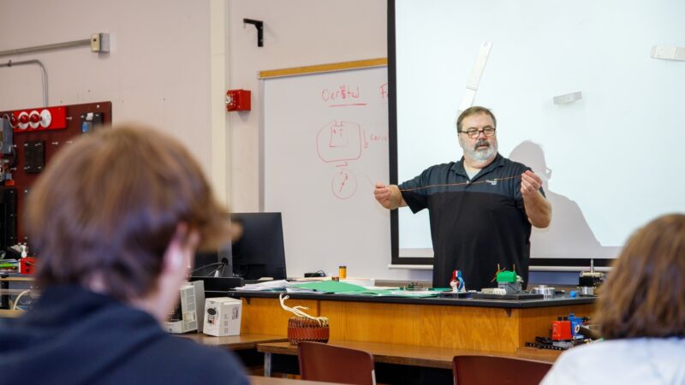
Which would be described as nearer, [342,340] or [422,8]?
[342,340]

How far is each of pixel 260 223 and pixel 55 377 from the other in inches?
145

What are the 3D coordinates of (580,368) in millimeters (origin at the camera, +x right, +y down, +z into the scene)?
(393, 291, 1451)

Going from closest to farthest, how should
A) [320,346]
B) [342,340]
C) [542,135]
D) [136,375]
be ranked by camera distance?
[136,375] → [320,346] → [342,340] → [542,135]

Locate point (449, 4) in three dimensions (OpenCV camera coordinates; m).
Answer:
(0.63, -1.10, 5.16)

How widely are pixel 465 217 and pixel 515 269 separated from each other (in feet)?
1.17

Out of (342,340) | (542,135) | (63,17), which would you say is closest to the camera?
(342,340)

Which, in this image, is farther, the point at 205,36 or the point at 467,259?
the point at 205,36

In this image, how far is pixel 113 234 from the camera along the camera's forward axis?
0.82 m

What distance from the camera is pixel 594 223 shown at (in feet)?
15.1

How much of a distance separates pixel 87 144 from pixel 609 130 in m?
4.08

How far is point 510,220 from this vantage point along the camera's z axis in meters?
4.26

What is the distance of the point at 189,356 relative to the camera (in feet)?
2.85

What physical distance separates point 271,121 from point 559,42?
7.04ft

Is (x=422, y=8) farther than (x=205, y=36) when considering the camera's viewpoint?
No

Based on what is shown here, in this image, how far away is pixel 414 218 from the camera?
17.4 ft

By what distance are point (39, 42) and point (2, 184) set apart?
126 centimetres

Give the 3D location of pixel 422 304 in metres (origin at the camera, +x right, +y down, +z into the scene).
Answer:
(0.31, 0.43, 3.39)

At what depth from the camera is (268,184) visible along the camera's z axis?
6098 mm

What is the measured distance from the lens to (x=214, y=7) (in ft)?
20.9

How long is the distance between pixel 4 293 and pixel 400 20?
2893 mm

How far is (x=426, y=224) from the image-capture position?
5.24 meters

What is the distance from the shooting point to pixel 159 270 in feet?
2.82
